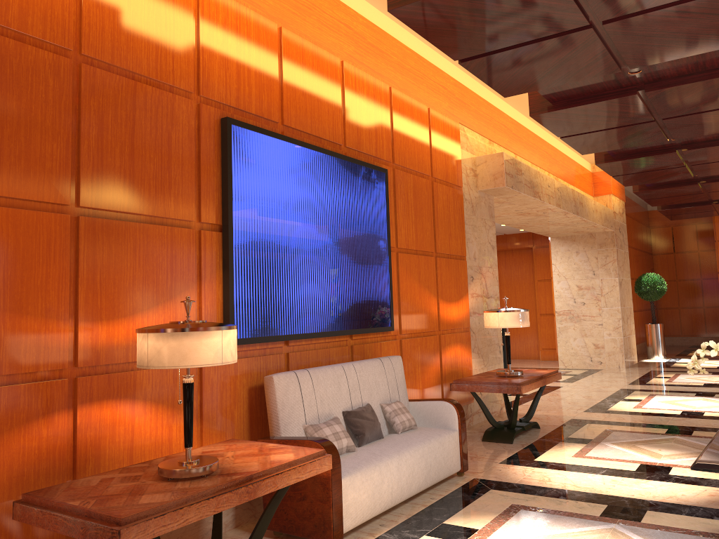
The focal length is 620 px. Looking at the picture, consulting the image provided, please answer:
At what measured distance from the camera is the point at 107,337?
10.5 feet

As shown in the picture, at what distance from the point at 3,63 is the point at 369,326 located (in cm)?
325

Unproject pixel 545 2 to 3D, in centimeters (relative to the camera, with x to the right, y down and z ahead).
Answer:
(122, -158, 407)

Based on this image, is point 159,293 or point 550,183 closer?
point 159,293

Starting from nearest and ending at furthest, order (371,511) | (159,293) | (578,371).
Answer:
(159,293), (371,511), (578,371)

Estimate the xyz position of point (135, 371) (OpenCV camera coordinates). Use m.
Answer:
(-1.19, 0.68, 3.32)

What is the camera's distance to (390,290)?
18.0ft

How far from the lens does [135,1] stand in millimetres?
3527

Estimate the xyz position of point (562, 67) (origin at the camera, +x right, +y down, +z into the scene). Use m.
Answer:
(1.70, -1.48, 5.21)

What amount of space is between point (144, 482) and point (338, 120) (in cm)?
328

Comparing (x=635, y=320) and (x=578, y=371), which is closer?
(x=578, y=371)

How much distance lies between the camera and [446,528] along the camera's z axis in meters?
3.73

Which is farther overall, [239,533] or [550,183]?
[550,183]

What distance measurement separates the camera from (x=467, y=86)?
7.66 meters

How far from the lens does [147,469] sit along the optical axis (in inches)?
116

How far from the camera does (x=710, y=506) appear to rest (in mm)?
3965

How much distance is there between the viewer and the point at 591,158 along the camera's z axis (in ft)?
40.9

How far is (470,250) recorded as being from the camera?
729 cm

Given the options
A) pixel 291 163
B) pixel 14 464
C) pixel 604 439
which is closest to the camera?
pixel 14 464

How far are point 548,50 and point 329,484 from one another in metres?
3.57

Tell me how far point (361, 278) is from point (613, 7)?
8.84 ft

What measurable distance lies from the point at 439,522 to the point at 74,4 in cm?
361

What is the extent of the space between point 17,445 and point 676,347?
18.0m
